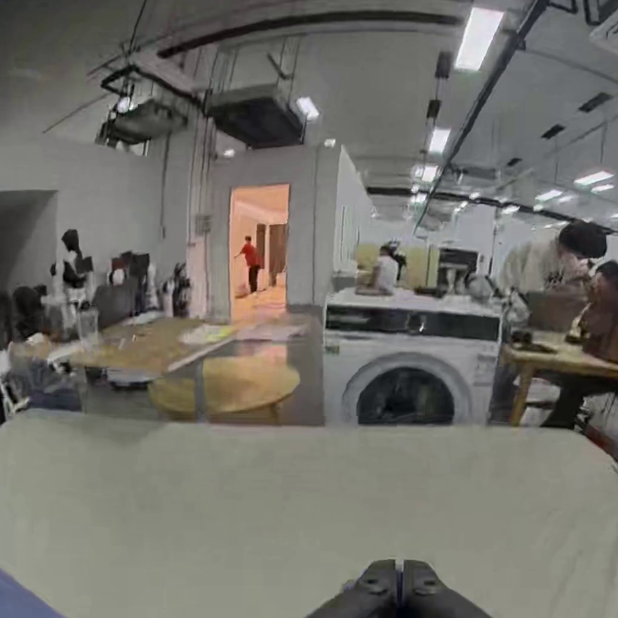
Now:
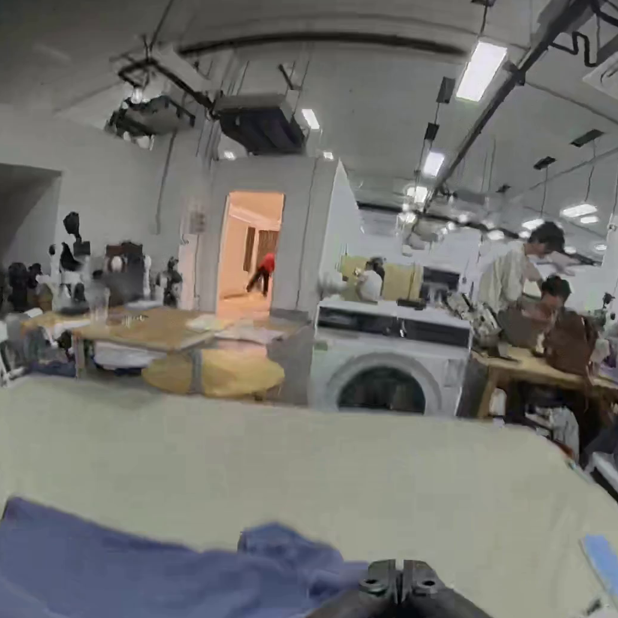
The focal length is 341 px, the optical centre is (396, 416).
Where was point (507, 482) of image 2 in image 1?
[556, 509]
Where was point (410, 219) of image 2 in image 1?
[421, 200]
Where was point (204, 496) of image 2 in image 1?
[200, 561]
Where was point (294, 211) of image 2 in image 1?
[300, 202]
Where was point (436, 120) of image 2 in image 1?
[437, 96]
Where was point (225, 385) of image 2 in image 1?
[236, 397]
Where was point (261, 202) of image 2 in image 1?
[266, 196]
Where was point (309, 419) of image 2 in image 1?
[322, 442]
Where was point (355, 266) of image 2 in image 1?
[369, 253]
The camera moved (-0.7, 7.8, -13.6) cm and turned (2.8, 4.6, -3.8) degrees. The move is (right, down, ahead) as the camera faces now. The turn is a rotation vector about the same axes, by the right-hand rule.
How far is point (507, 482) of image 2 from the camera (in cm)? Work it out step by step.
Match in image 1: (556, 509)
Lens distortion: too large to triangulate
Estimated depth: about 75.4 cm
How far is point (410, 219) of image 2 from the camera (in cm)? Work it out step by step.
Match in image 1: (421, 200)
Lens distortion: too large to triangulate
Estimated depth: about 693.8 cm
